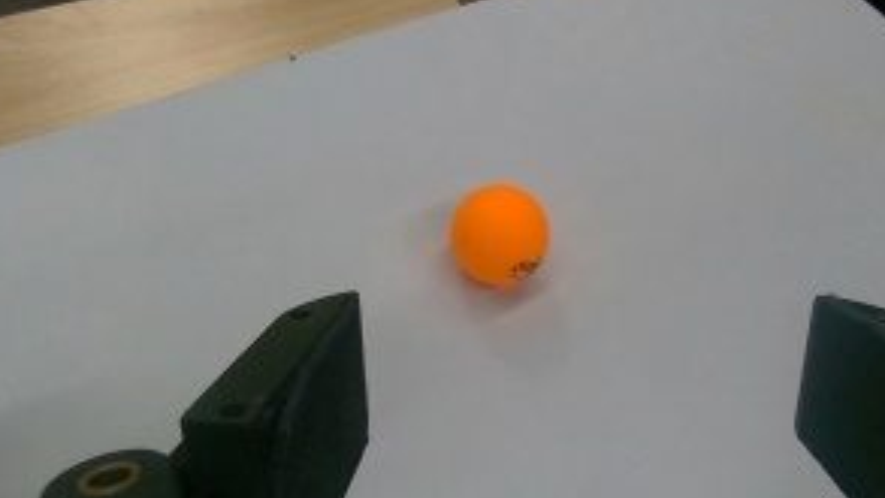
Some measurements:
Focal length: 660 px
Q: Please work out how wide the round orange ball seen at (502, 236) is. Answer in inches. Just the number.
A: 1.6
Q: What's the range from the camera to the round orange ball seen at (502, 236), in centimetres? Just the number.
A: 25.2
